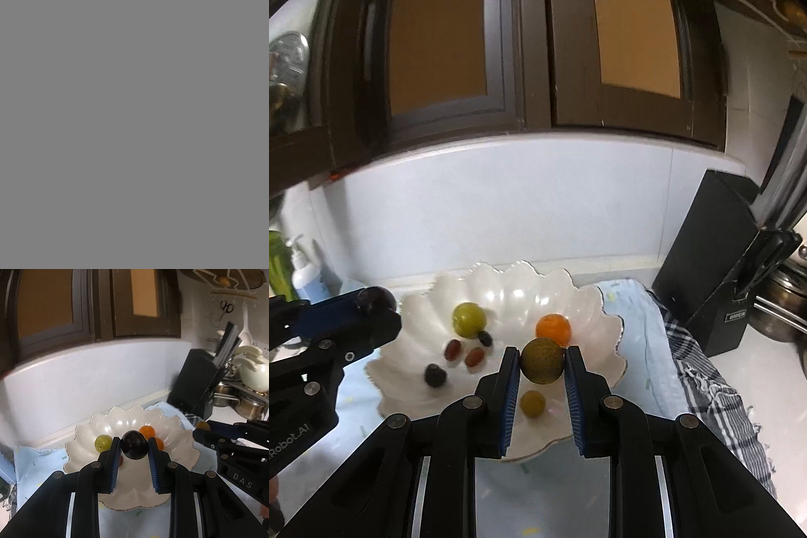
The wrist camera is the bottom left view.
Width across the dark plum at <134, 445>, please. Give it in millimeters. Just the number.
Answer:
25
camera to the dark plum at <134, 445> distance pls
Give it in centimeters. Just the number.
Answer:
11.1
